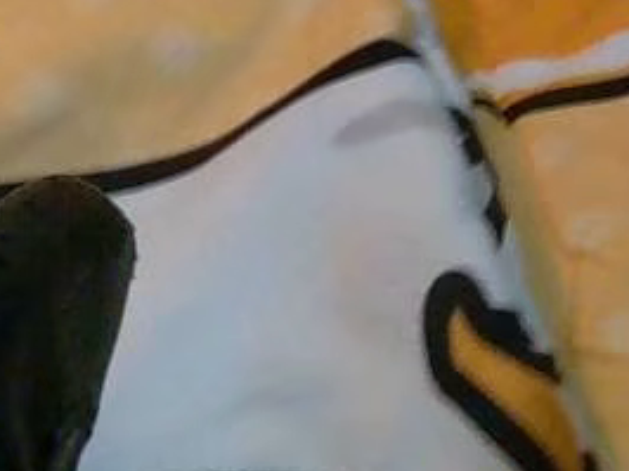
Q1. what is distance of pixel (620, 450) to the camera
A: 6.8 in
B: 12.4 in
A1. A

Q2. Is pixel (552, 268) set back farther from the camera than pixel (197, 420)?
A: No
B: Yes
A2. B

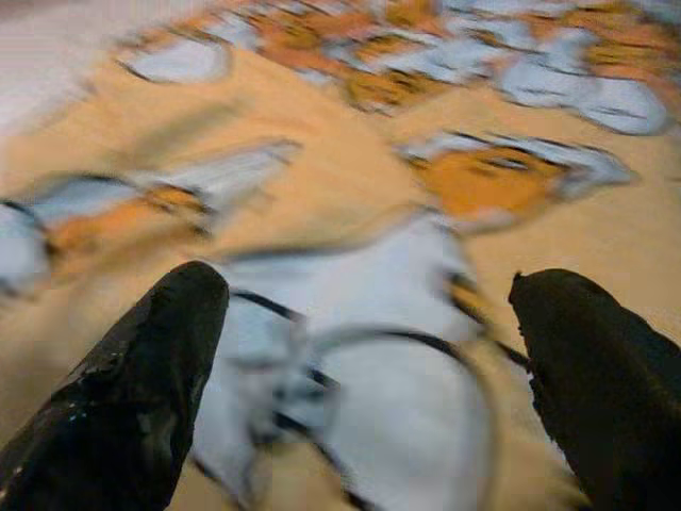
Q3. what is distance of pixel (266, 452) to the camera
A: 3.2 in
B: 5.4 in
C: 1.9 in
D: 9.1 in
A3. D

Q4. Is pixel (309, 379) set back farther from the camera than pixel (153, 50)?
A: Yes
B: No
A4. B

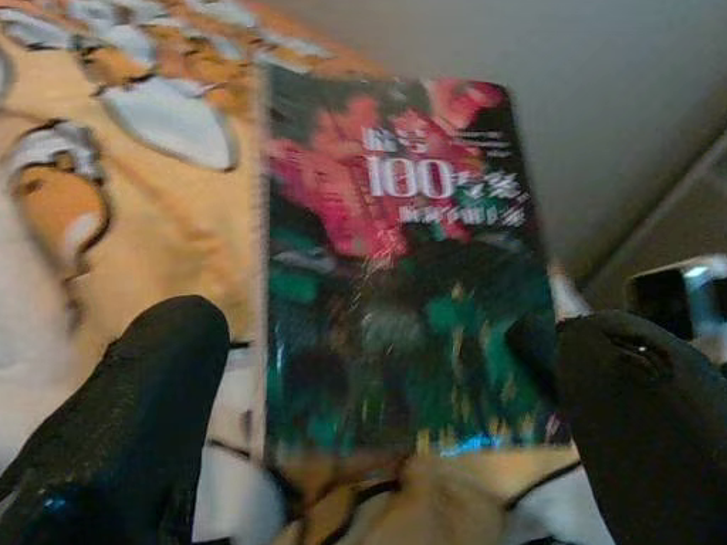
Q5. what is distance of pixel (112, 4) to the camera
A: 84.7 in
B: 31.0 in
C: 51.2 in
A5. B

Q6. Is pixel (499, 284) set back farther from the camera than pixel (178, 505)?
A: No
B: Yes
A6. B

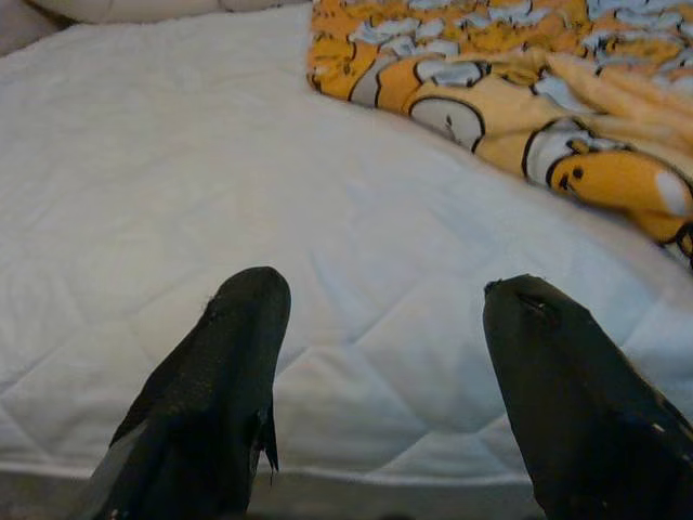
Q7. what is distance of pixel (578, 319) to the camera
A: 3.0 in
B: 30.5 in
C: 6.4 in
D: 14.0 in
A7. A

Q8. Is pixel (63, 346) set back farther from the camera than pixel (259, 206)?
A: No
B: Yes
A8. A

